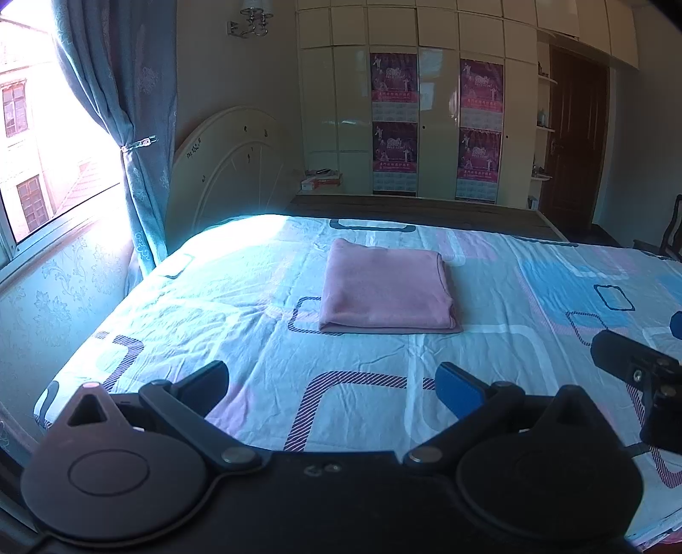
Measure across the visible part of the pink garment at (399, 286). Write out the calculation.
Actual size ≈ 24.0 cm
Edges: (323, 285), (448, 287)
Size in pixels = sqrt((448 - 323)^2 + (287 - 285)^2) = 125 px
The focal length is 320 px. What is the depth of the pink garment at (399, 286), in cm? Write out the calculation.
Depth = focal length * actual size / size in pixels = 320 * 24.0 / 125 = 61.4 cm
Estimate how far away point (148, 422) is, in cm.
8.0
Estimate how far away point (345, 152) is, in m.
2.626
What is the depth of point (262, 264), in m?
0.742
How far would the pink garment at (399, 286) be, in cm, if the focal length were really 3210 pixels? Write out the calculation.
Depth = focal length * actual size / size in pixels = 3210 * 24.0 / 125 = 616.3 cm
